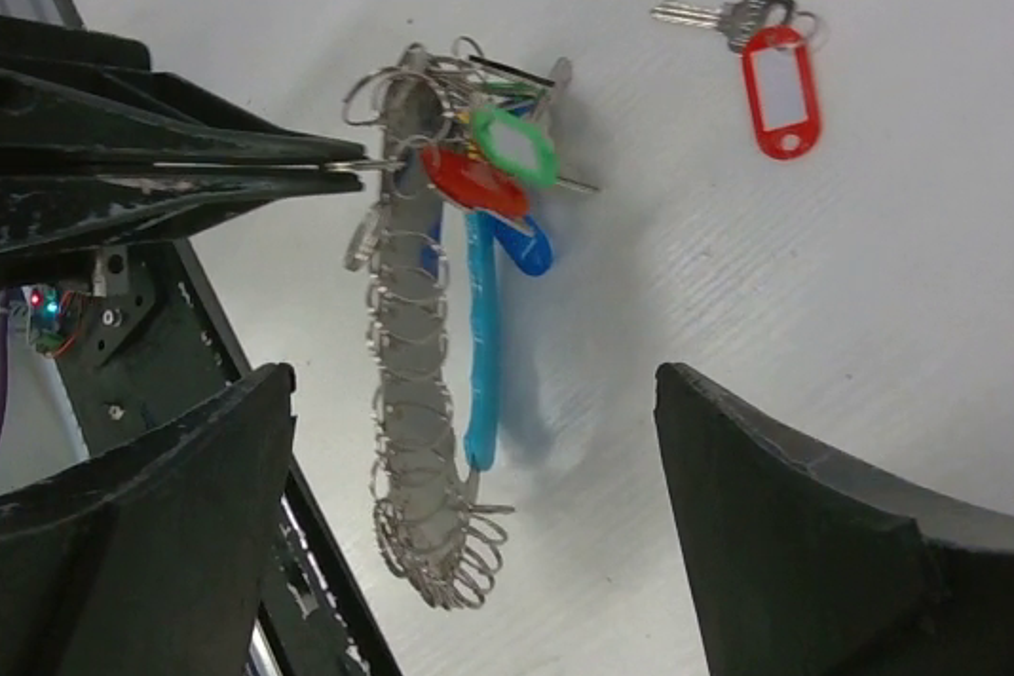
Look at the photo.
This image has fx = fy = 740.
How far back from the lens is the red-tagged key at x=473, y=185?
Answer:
21.5 cm
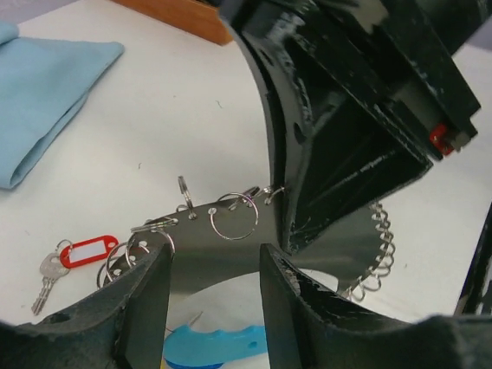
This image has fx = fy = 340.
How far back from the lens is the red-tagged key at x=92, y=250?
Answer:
28.6 cm
